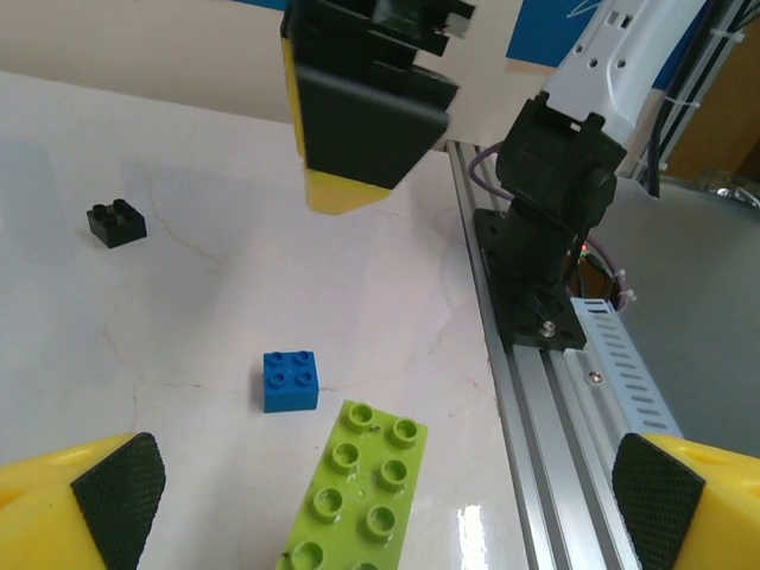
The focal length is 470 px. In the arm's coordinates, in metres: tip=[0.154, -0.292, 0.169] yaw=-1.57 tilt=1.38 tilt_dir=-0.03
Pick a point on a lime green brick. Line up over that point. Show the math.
Lime green brick: at (349, 527)
Where the gripper would land: (359, 563)
Error right in the image ~ -0.003 m
Error up in the image ~ 0.009 m
Image right, in the arm's axes = (cos(yaw), sin(yaw)) = (cos(-1.57), sin(-1.57)) = (0.001, -1.000)
Image up, in the arm's axes = (-sin(yaw), cos(yaw)) = (1.000, 0.001)
Move = error right * image right + error up * image up = -0.003 * (0.001, -1.000) + 0.009 * (1.000, 0.001) = (0.009, 0.003) m
New position = tip + move = (0.154, -0.292) + (0.009, 0.003) = (0.163, -0.289) m
Distance to move = sqrt(0.009**2 + 0.003**2) = 0.009 m
Lined up already (within 0.02 m)? 0.009 < 0.02, so yes
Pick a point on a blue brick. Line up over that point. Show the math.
Blue brick: at (291, 382)
Where the gripper would land: (359, 563)
Error right in the image ~ -0.035 m
Error up in the image ~ 0.131 m
Image right, in the arm's axes = (cos(yaw), sin(yaw)) = (cos(-1.57), sin(-1.57)) = (0.001, -1.000)
Image up, in the arm's axes = (-sin(yaw), cos(yaw)) = (1.000, 0.001)
Move = error right * image right + error up * image up = -0.035 * (0.001, -1.000) + 0.131 * (1.000, 0.001) = (0.131, 0.035) m
New position = tip + move = (0.154, -0.292) + (0.131, 0.035) = (0.285, -0.257) m
Distance to move = sqrt(0.131**2 + 0.035**2) = 0.136 m
Lined up already (within 0.02 m)? 0.136 >= 0.02, so no
